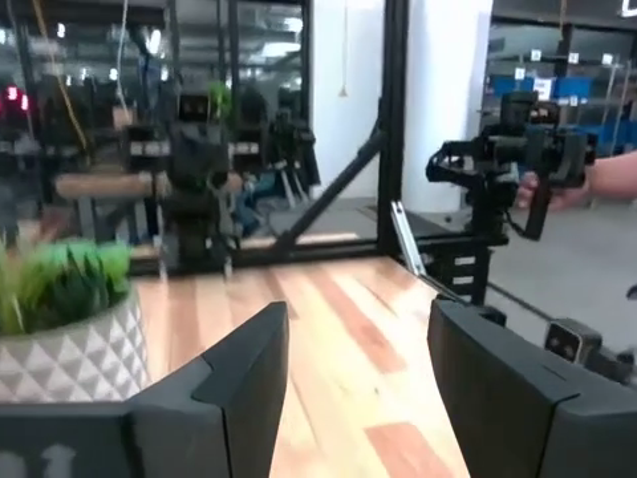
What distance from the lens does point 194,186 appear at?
697 millimetres

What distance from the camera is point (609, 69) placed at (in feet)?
15.923

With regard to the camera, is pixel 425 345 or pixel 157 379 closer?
pixel 157 379

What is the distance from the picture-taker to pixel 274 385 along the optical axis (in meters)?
0.086

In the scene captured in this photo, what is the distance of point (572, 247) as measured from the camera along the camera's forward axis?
395.8 cm

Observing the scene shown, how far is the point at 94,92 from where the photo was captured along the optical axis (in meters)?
3.717

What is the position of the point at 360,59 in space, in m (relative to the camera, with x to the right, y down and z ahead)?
(0.440, -1.897, 4.547)

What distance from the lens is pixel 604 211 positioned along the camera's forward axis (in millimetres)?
5287

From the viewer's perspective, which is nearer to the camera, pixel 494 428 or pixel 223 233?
pixel 494 428

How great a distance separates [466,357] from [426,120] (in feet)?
16.003

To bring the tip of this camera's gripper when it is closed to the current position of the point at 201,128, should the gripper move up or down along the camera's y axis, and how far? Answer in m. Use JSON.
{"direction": "up", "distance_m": 0.166}

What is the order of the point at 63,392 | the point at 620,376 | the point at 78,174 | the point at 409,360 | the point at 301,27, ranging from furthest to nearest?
1. the point at 301,27
2. the point at 78,174
3. the point at 409,360
4. the point at 620,376
5. the point at 63,392

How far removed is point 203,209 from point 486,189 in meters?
0.577

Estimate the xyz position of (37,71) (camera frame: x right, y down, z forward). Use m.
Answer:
(-2.382, -1.425, 3.612)

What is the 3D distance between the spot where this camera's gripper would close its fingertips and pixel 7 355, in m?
0.263

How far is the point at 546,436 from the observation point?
60 mm

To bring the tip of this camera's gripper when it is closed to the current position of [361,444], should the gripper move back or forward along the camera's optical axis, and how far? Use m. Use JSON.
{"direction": "forward", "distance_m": 0.247}

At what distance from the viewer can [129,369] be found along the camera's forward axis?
1.064ft

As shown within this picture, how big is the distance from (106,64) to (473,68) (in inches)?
138.48

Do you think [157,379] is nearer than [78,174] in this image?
Yes

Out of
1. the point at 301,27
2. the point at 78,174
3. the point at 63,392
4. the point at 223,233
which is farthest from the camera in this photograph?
the point at 301,27

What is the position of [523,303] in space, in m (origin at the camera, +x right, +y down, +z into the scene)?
(1.325, 0.416, 2.772)

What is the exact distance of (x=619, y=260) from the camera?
3582mm

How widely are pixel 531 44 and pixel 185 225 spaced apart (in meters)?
5.153

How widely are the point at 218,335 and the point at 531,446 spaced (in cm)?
50.6

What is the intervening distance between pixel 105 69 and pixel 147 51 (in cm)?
39.7

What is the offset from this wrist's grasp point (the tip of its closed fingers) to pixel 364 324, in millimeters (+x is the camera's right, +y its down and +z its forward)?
(51, 93, 458)
